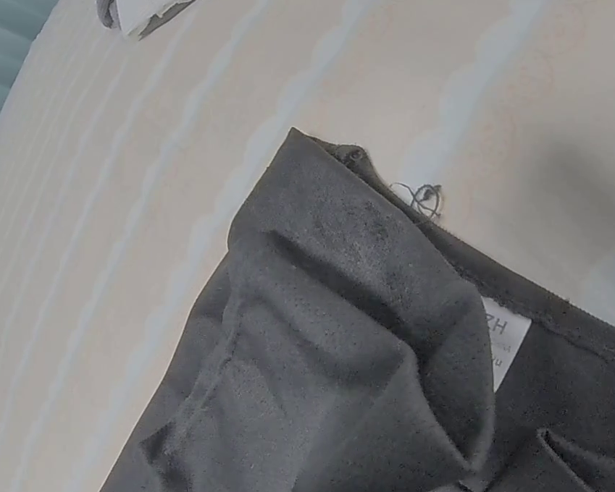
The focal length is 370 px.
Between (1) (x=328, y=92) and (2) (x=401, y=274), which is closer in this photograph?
(2) (x=401, y=274)

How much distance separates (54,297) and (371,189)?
11.47 inches

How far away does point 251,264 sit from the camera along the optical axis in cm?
14.1

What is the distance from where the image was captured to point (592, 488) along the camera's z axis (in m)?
0.071

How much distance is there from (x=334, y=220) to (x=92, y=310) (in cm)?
20.0

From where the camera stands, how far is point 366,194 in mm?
135

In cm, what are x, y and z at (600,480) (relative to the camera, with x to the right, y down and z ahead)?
(7.7, 5.7, 7.0)

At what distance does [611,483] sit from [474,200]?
0.306 ft

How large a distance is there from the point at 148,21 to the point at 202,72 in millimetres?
121

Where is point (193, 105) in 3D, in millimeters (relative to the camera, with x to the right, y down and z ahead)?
(-70, -90, 227)

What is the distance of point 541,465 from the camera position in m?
0.080

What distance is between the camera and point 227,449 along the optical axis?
134 millimetres

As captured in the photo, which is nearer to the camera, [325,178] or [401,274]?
[401,274]

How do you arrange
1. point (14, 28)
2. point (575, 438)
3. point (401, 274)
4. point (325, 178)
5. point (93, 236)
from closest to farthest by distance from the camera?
point (575, 438) < point (401, 274) < point (325, 178) < point (93, 236) < point (14, 28)

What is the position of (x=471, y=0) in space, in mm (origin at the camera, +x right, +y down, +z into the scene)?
(68, -105, 140)

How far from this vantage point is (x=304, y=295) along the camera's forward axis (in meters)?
0.125

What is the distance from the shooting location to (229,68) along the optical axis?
216 mm

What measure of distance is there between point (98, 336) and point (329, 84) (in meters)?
0.209

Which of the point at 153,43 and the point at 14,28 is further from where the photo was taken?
the point at 14,28

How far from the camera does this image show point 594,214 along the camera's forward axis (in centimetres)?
9.9

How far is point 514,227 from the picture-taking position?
0.366 feet

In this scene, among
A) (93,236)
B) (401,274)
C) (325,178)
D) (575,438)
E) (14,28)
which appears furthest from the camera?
(14,28)

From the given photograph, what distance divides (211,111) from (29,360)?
0.974ft
